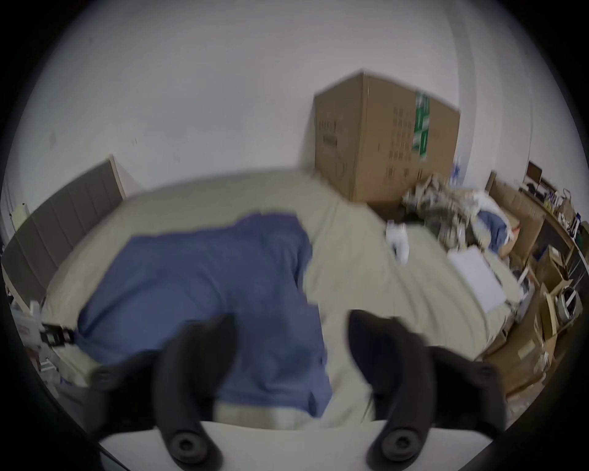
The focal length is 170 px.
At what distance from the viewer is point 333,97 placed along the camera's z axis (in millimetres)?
595

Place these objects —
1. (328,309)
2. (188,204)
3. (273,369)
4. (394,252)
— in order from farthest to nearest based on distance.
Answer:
(188,204) > (394,252) > (328,309) > (273,369)

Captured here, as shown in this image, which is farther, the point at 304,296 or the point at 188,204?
the point at 188,204

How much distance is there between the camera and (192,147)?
2.957 feet

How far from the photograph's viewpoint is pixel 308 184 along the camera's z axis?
2.574ft

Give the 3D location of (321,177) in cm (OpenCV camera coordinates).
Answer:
(14.1, -31.0, 88.2)

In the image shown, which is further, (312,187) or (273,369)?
(312,187)

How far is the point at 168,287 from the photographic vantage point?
30.2 centimetres

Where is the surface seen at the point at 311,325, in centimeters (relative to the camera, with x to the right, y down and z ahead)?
(2.8, 14.8, 26.2)

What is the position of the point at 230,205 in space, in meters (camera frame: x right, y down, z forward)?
(-0.242, -0.115, 0.619)

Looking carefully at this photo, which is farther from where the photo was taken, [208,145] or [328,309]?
[208,145]

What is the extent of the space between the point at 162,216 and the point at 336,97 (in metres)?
0.880

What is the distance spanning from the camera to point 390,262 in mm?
373

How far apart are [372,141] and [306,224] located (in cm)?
35.5

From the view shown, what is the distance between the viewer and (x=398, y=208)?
60.7 cm

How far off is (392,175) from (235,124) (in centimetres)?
91.0

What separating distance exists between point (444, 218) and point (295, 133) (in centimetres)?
93.5

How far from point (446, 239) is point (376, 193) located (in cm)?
31.2

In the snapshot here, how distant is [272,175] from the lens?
90.3 cm

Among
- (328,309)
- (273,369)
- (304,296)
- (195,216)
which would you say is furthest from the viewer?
(195,216)

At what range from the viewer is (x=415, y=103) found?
397 millimetres

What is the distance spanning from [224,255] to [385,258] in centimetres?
39.0

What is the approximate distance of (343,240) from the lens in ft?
1.450
